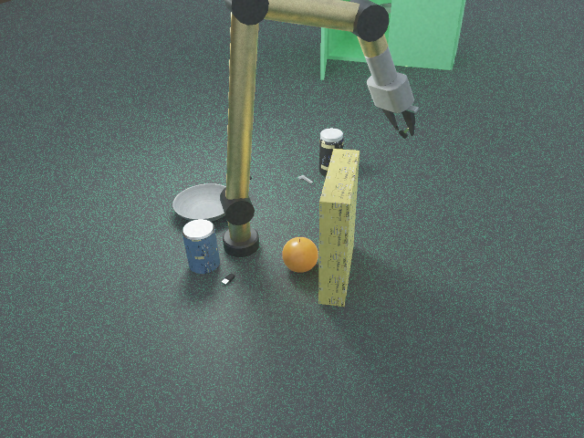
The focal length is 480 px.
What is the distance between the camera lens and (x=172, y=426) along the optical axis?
0.810 metres

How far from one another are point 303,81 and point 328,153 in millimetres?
817

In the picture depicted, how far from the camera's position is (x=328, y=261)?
950 mm

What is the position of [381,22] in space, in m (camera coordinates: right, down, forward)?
(0.173, -0.378, 0.914)

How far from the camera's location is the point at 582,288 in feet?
3.420

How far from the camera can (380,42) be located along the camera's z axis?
0.952 metres

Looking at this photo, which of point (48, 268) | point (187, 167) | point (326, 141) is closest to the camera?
point (48, 268)

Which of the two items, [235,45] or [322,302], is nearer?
[235,45]

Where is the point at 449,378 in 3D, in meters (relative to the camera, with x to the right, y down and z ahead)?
(0.288, 0.292, 0.871)

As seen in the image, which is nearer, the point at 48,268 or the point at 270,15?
the point at 270,15

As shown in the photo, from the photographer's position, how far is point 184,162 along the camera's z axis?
5.047ft

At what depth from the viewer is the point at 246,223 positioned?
44.37 inches

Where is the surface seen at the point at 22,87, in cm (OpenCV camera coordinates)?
(-120.8, -59.0, 212.9)

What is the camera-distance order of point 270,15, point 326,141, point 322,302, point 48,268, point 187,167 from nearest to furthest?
1. point 270,15
2. point 322,302
3. point 48,268
4. point 326,141
5. point 187,167

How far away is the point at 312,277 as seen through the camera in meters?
1.093

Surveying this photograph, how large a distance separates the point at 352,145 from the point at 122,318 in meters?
0.939

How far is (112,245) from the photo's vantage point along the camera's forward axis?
1.206 m

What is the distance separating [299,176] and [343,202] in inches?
22.99

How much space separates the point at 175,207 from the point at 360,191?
524 mm

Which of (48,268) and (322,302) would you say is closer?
(322,302)

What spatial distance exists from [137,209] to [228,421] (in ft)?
2.352

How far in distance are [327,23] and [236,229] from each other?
19.52 inches

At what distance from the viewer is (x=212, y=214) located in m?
1.296
